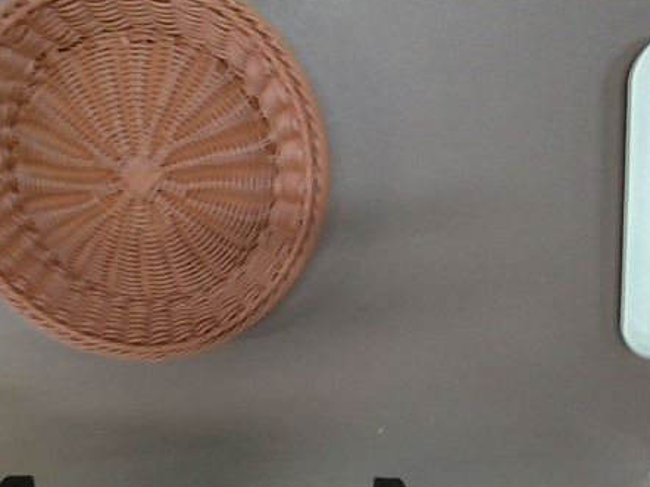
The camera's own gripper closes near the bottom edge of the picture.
How far left or right should I steer the arm to line up with the basket at [133, 156]? -> Left by 8.2 centimetres
Would a 17 centimetres advance of the TCP along its approach vector fall short of the basket at [133, 156]? True or false? -> True
